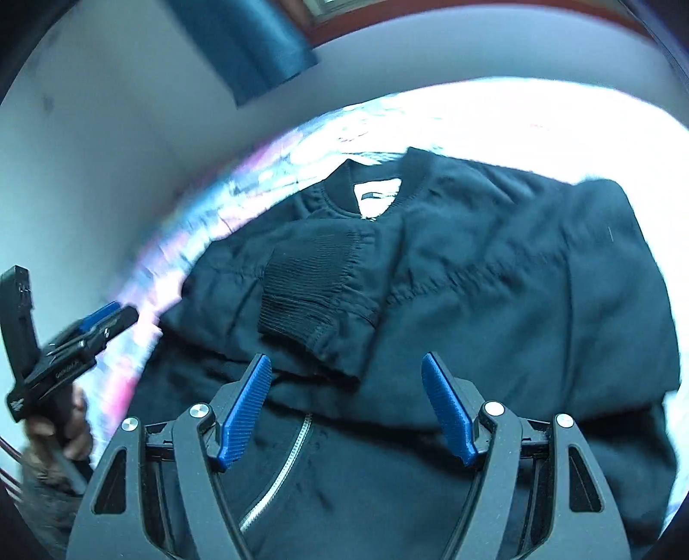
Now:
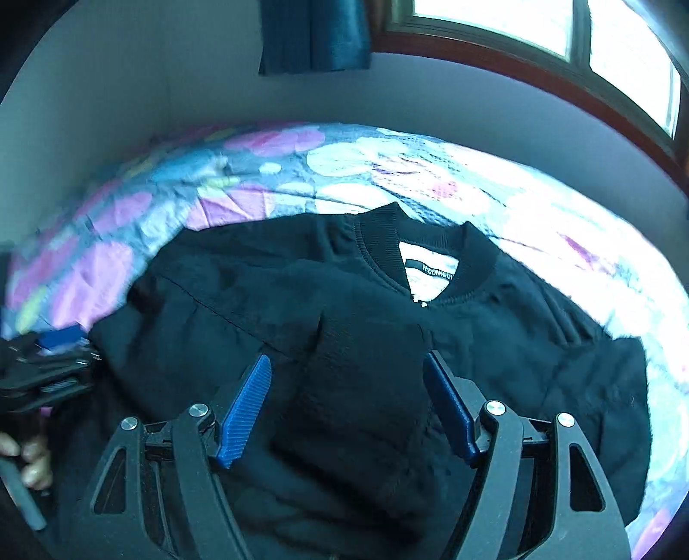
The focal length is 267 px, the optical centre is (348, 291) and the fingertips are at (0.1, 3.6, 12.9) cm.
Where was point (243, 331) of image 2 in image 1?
[246, 275]
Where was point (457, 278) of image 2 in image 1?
[400, 191]
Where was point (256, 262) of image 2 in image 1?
[255, 237]
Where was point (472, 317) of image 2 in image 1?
[411, 212]
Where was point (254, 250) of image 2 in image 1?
[255, 232]
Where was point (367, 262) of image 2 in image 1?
[331, 208]
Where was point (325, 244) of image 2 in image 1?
[302, 209]
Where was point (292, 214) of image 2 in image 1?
[282, 200]
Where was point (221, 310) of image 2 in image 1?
[233, 268]
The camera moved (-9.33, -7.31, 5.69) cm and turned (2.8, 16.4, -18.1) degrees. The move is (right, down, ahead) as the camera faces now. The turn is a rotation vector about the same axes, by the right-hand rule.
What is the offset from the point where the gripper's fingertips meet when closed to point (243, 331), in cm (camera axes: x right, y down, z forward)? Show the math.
Same point in image 1: (246, 275)
Lens distortion: too large to triangulate
Estimated depth ≈ 15.7 cm
Right of the camera ≈ -6.6 cm
Down from the camera ≈ 2.5 cm
Offset = (right, down, depth) − fingertips = (-6.6, 2.5, 15.7) − (0.1, 3.6, 12.9) = (-6.7, -1.1, 2.8) cm
Would closing now pinch that exact spot? no
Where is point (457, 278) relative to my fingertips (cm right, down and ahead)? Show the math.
Same point in image 1: (400, 191)
Lens distortion: small
With the camera's turn undone = (400, 191) rotated by (-2.8, -16.4, 18.1) degrees = (349, 216)
Shift in x = 349 − 457 = -108 px
Pixels from centre = 349 − 348 = 1 px
Depth = (focal length × move right − pixels from centre × move ahead) / shift = (267 × (-9.33) − 1 × 5.69) / (-108) = (-2491.11 − 5.69) / (-108) = -2496.8 / (-108) = 23.1 cm
Right of the camera ≈ 10.0 cm
Down from the camera ≈ -1.2 cm
Offset = (right, down, depth) − fingertips = (10.0, -1.2, 23.1) − (0.1, 3.6, 12.9) = (9.9, -4.8, 10.2) cm
Would closing now pinch that exact spot? no
